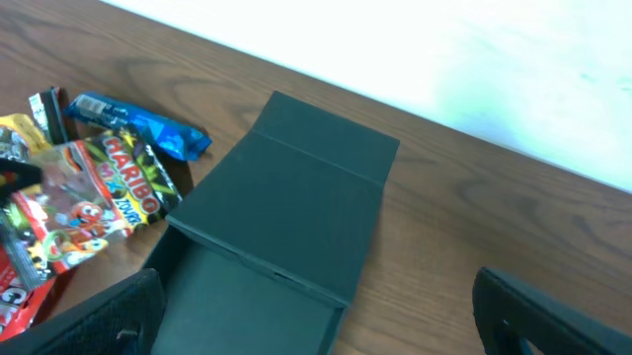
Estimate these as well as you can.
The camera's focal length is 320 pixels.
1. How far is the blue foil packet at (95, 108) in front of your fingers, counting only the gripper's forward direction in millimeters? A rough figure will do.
333
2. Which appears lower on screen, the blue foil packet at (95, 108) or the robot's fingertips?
the robot's fingertips
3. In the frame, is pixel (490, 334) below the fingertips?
yes
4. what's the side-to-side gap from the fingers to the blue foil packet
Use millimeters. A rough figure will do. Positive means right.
-282
